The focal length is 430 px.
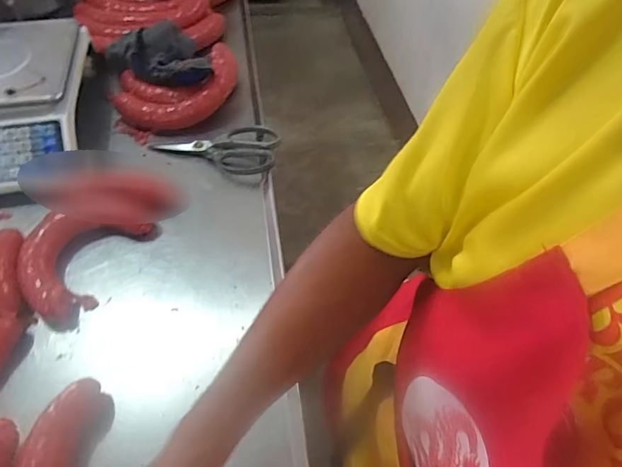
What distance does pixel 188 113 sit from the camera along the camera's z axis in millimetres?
705

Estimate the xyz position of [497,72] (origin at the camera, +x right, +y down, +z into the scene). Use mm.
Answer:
(103, -89, 234)

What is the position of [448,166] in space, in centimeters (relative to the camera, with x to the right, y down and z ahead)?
(8.6, -4.2, 26.9)

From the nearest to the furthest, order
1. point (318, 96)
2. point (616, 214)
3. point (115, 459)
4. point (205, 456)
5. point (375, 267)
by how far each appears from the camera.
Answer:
point (616, 214) → point (205, 456) → point (375, 267) → point (115, 459) → point (318, 96)

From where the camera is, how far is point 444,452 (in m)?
0.29

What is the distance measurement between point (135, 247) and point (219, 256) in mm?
110

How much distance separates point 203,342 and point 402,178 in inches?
12.47

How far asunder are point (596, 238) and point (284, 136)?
1.82 m

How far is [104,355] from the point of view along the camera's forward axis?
50.2 cm

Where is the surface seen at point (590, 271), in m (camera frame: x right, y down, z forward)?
(0.117, 0.016, 0.177)

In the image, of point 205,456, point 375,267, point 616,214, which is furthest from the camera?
point 375,267

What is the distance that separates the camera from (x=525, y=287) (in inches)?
8.14

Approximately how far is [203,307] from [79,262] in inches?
6.51

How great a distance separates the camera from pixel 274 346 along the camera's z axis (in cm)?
31.9

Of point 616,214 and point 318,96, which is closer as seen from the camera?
point 616,214

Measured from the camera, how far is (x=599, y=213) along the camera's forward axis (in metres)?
0.17

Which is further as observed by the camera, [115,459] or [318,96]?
[318,96]

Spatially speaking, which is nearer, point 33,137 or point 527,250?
point 527,250

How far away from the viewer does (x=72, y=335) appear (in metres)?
0.51

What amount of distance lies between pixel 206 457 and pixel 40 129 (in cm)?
52.0

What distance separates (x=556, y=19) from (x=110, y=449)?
1.652 feet

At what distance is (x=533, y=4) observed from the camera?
0.21 metres

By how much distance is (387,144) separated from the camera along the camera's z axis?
6.347 ft
